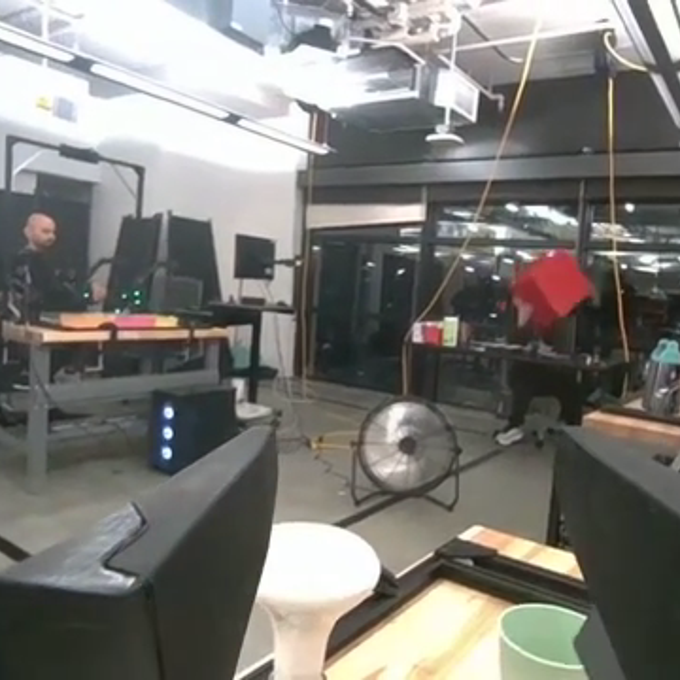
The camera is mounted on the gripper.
The gap from the gripper tips to the pale green cup is around 41.8 cm.
